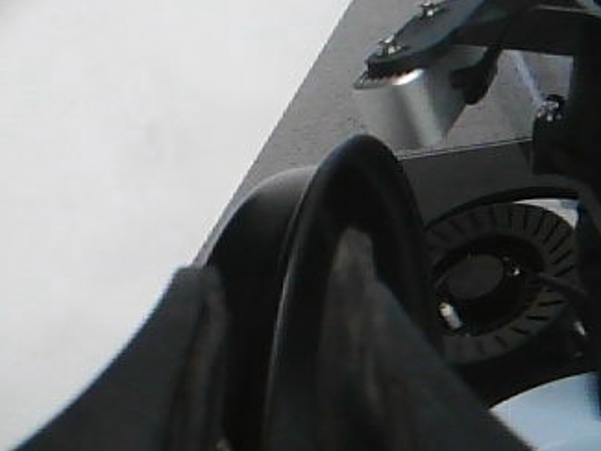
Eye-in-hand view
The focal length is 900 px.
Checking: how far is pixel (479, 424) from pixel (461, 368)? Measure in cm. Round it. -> The distance is about 37 cm.
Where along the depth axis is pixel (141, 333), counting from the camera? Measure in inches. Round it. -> 4 in, roughly.
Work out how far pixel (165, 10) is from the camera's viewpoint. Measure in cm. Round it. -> I'd estimate 68 cm.
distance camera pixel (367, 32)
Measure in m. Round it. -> The camera is 0.85 m from pixel (367, 32).
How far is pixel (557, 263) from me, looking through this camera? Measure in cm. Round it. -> Looks like 47 cm.
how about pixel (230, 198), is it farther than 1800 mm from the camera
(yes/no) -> No.
